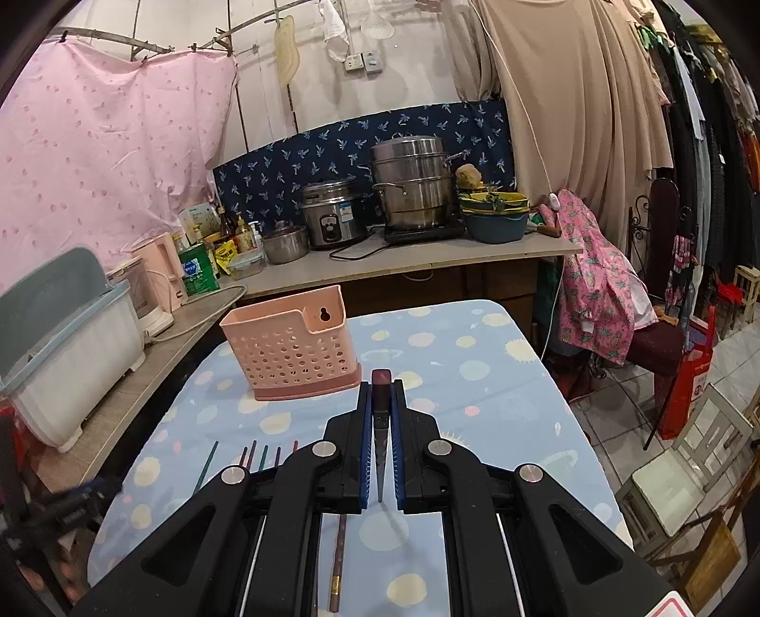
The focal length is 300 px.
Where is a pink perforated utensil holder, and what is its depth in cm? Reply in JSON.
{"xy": [291, 345], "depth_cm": 40.4}
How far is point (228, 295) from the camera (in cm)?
78.4
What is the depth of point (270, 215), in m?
1.34
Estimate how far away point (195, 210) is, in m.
1.11
